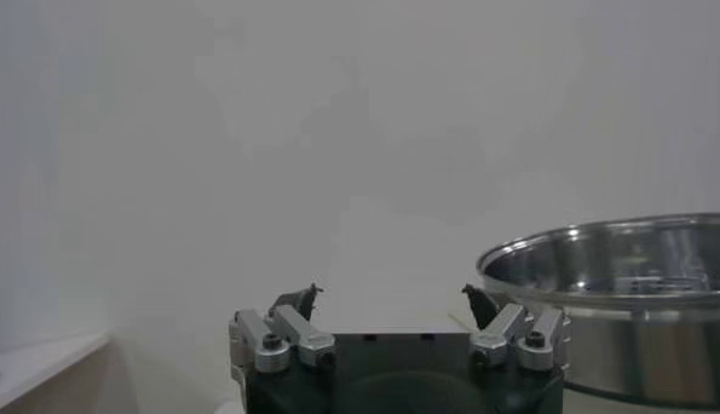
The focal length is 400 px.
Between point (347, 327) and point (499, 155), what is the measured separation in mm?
393

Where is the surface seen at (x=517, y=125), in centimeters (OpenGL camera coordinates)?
(26.3, 13.6, -66.0)

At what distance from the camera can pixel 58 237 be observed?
0.67 m

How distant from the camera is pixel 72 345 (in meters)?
0.65

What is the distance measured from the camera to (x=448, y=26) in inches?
25.20

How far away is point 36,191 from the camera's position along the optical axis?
2.159 feet

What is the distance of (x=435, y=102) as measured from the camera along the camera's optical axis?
65.3 centimetres

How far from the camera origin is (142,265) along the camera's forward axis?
678 millimetres

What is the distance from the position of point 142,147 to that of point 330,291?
390mm

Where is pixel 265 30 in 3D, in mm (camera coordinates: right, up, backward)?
(-150, 279, -635)

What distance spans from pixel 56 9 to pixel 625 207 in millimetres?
984

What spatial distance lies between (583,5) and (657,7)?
0.418 ft

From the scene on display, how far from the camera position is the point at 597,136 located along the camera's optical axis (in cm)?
66.6

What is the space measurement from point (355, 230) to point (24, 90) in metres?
0.57

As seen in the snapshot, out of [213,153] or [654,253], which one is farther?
[213,153]

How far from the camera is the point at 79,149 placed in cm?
65.2

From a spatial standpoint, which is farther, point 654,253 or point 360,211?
point 360,211

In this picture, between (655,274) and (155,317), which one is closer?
(655,274)

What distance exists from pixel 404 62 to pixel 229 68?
28.2 cm

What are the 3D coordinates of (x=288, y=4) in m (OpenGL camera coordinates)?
(-0.113, 0.320, -0.631)

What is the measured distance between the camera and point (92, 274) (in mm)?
678
